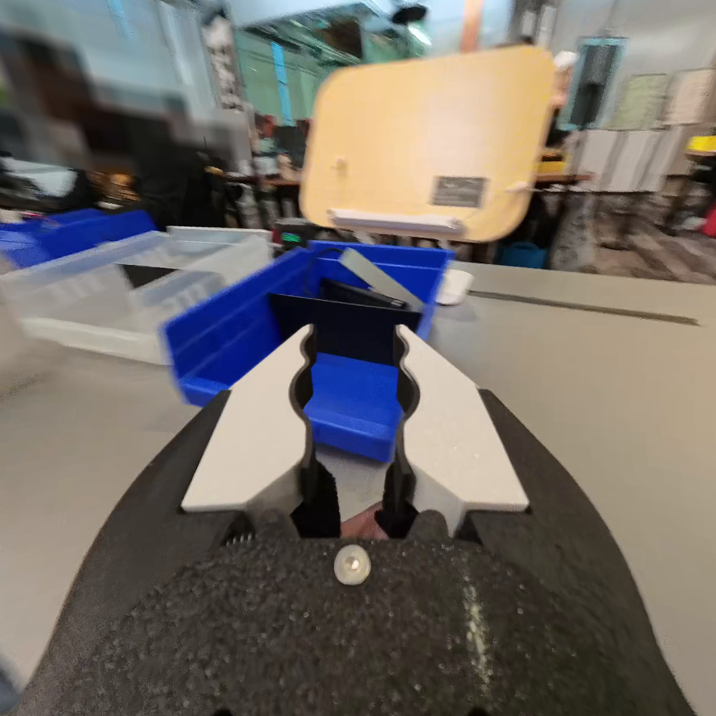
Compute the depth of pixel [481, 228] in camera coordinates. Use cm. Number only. 40.5
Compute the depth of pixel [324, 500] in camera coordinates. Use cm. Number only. 22.6
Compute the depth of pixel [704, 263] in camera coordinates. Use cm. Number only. 243.7
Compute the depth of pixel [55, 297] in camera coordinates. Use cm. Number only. 41.5
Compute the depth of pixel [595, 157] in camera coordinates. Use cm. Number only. 468.7
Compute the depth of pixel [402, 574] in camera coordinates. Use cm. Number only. 4.8
